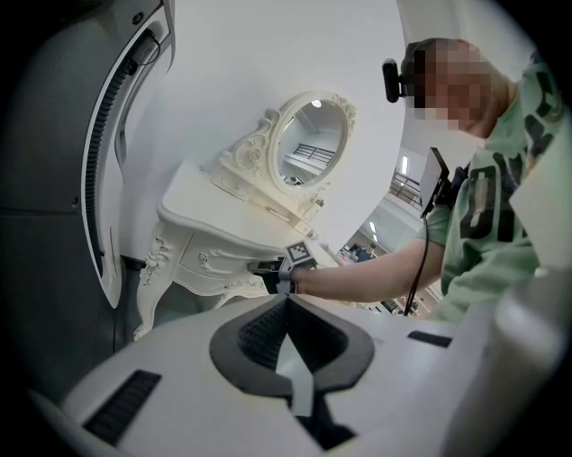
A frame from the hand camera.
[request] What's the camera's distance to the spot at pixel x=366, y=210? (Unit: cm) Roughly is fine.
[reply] 179 centimeters
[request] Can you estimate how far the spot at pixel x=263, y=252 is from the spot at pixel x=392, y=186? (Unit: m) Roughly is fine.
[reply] 4.74 meters
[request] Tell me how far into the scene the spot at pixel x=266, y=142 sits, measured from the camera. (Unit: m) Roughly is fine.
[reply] 0.57 meters
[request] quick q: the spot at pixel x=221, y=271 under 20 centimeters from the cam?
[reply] no
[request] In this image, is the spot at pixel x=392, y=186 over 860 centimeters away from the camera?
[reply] no
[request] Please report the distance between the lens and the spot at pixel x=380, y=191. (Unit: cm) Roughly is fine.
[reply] 172 centimeters
